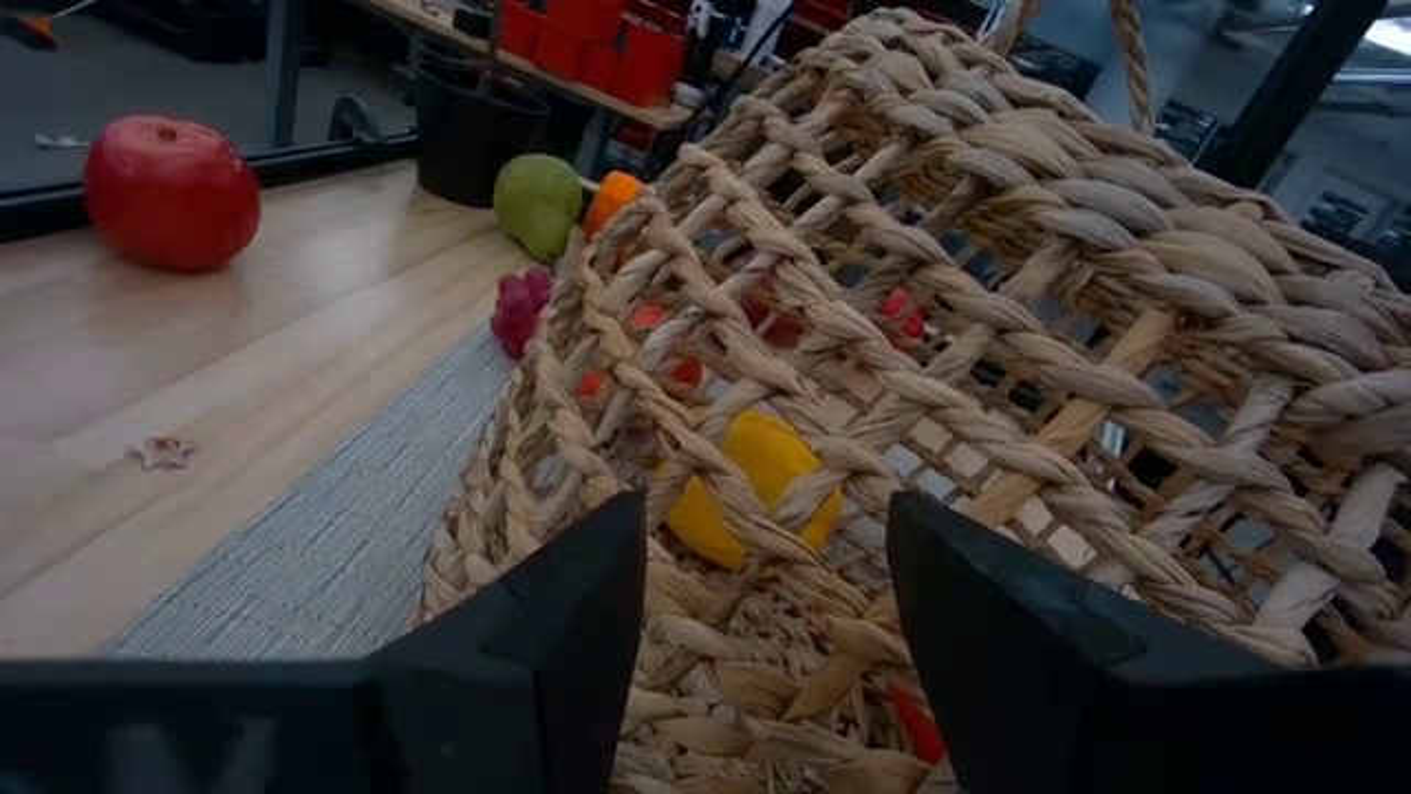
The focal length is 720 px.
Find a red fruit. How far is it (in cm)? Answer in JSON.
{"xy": [168, 177], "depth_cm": 37.2}
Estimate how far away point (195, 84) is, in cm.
344.7
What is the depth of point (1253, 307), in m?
0.124
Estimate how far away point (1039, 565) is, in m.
0.078
